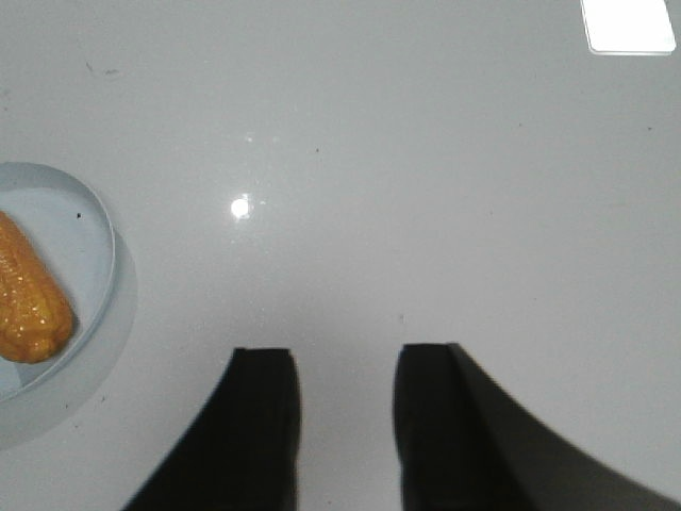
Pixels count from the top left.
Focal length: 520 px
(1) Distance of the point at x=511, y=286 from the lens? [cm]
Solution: 36.4 cm
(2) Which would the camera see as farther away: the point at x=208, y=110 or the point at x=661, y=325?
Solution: the point at x=208, y=110
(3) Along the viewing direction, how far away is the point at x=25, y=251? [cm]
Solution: 35.2 cm
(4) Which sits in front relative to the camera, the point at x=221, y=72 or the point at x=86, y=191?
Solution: the point at x=86, y=191
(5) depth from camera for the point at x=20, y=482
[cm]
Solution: 32.0 cm
